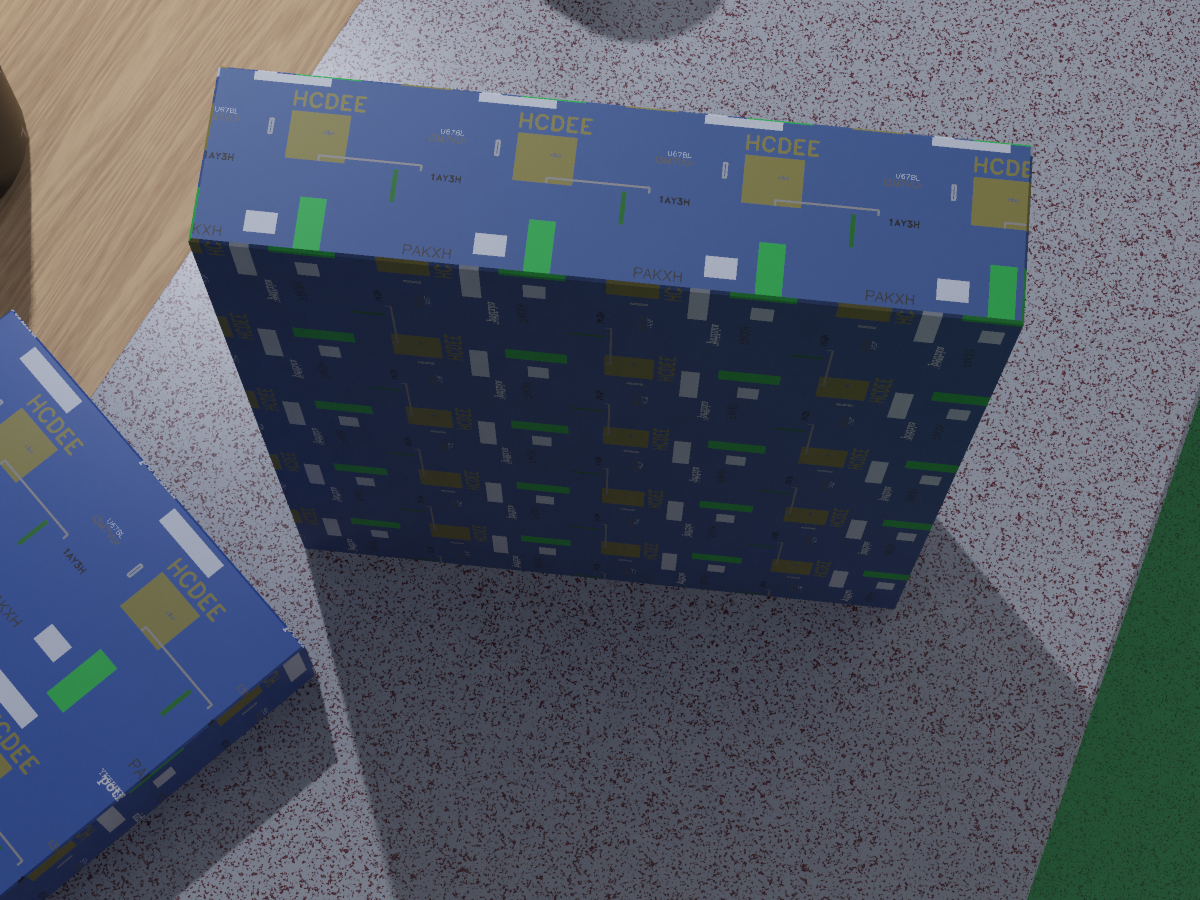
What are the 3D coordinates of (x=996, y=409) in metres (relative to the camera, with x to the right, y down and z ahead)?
(0.151, -0.015, 0.938)

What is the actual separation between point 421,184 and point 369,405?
0.121 meters

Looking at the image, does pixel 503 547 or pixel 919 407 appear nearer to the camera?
pixel 919 407

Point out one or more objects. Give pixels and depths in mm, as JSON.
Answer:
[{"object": "box", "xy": [608, 328], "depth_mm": 675}]

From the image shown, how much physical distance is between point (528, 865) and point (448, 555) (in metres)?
0.117

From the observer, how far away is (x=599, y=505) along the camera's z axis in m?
0.829

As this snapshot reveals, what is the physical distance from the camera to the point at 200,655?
86.2 cm

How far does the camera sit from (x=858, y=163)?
0.656m

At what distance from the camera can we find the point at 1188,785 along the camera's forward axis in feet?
5.060

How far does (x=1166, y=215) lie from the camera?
3.163ft

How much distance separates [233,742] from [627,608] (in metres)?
0.152

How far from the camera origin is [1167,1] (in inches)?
39.16

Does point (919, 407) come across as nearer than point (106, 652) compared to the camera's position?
Yes

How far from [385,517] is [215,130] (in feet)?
0.783

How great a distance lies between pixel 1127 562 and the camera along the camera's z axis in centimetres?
91.8

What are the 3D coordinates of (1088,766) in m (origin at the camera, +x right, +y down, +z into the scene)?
(0.307, 0.199, 1.546)

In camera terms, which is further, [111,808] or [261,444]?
[261,444]

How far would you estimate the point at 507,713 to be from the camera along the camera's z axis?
899mm
